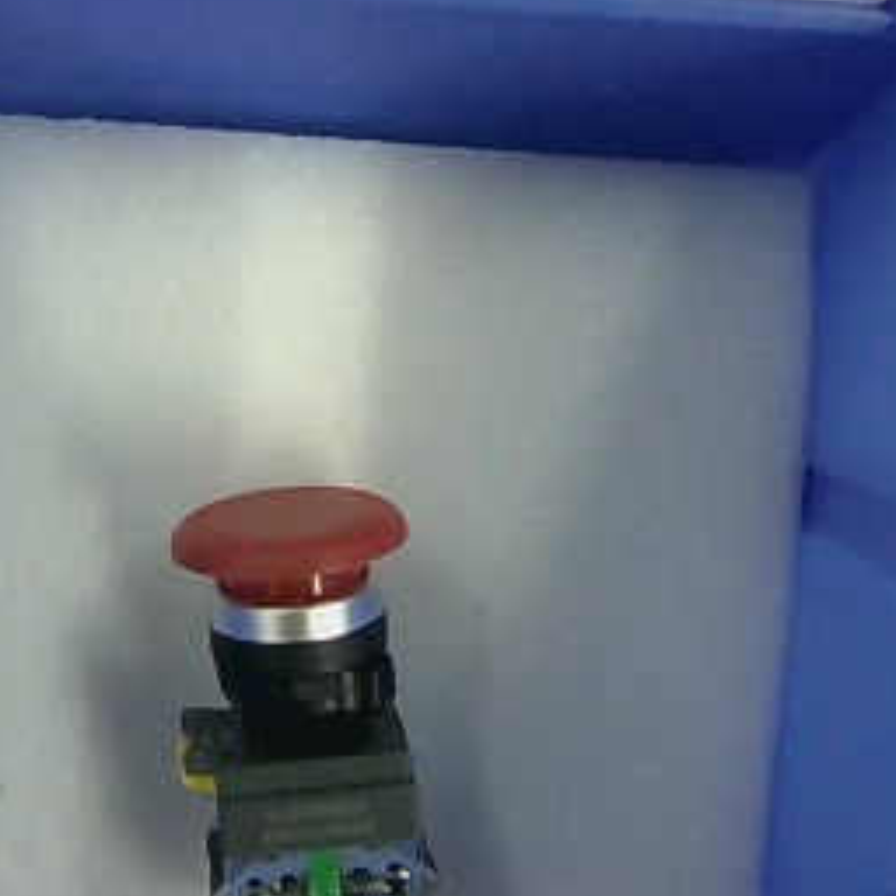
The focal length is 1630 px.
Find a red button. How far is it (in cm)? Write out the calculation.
Position in the image: (285, 547)
Edges: (173, 546), (397, 546)
Span in the image = 397 - 173 = 224 px
Physical span: about 3.6 cm
Depth = focal length * physical span / span in the image = 1630 * 3.6 / 224 = 26.2 cm
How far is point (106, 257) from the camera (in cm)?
28.3
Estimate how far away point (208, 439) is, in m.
0.287
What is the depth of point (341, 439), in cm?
28.9
